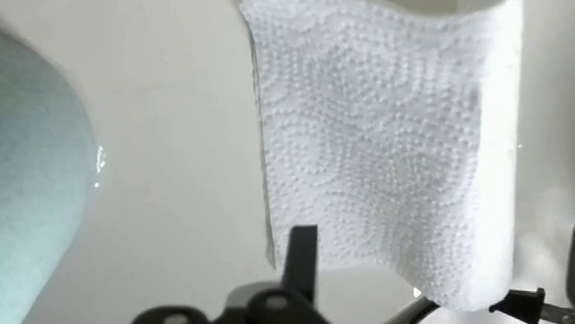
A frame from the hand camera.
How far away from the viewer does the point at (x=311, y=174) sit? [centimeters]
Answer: 25.6
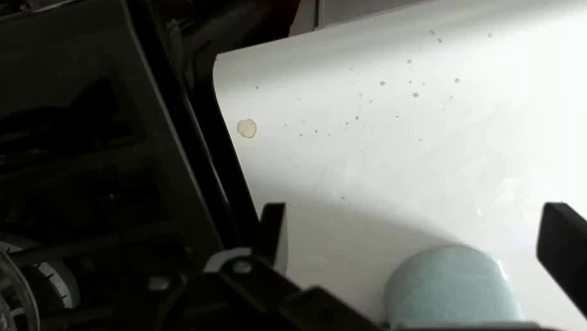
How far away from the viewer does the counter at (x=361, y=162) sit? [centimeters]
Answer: 29.6
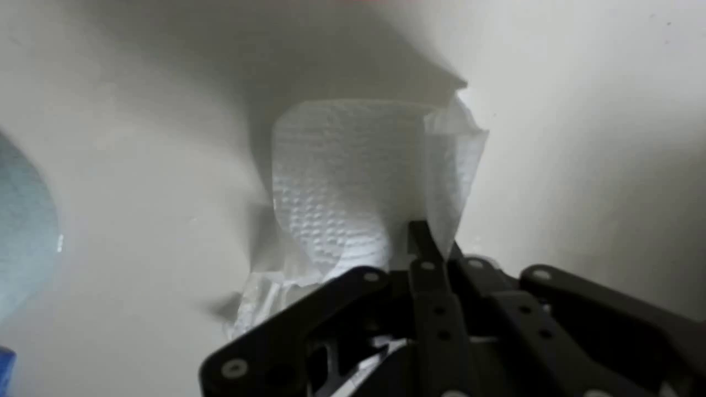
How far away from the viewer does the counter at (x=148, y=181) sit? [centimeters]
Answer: 15.4
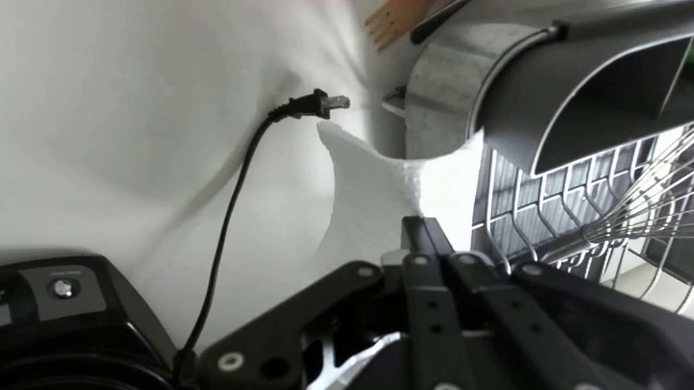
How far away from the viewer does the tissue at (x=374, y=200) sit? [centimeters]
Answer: 19.0
